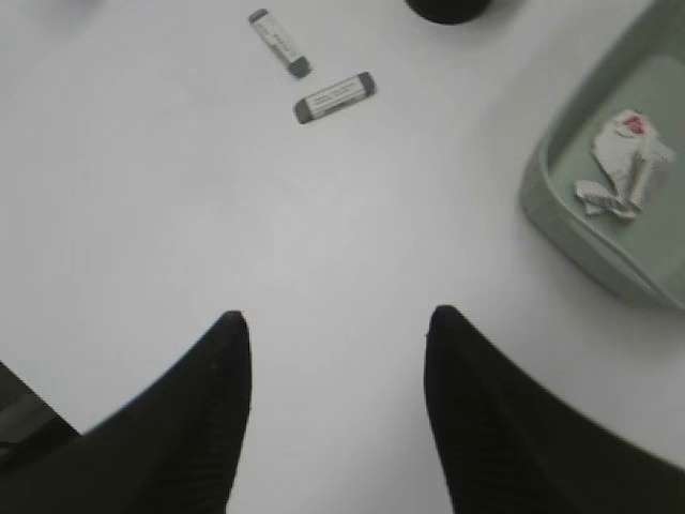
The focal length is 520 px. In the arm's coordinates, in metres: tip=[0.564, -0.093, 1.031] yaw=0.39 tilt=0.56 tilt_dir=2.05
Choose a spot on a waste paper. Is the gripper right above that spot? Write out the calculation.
Waste paper: pixel (624, 164)
Spot straight below the gripper: (352, 318)
Gap right in the picture ~ 0.197 m
Gap up in the picture ~ 0.108 m
Picture right, in the arm's axes = (cos(yaw), sin(yaw)) = (cos(0.39), sin(0.39)) = (0.925, 0.380)
Picture up, in the arm's axes = (-sin(yaw), cos(yaw)) = (-0.380, 0.925)
Move = gap right * picture right + gap up * picture up = 0.197 * (0.925, 0.380) + 0.108 * (-0.380, 0.925) = (0.141, 0.175) m
New position = tip + move = (0.564, -0.093) + (0.141, 0.175) = (0.705, 0.082) m
Distance to move = sqrt(0.141**2 + 0.175**2) = 0.225 m
Lined up (within 0.02 m)? 0.225 >= 0.02, so no
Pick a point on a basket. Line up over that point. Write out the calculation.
Basket: pixel (577, 236)
Spot straight below the gripper: (352, 318)
Gap right in the picture ~ 0.135 m
Gap up in the picture ~ 0.049 m
Picture right, in the arm's axes = (cos(yaw), sin(yaw)) = (cos(0.39), sin(0.39)) = (0.925, 0.380)
Picture up, in the arm's axes = (-sin(yaw), cos(yaw)) = (-0.380, 0.925)
Move = gap right * picture right + gap up * picture up = 0.135 * (0.925, 0.380) + 0.049 * (-0.380, 0.925) = (0.106, 0.097) m
New position = tip + move = (0.564, -0.093) + (0.106, 0.097) = (0.670, 0.004) m
Distance to move = sqrt(0.106**2 + 0.097**2) = 0.144 m
Lined up before the move (within 0.02 m)? 0.144 >= 0.02, so no
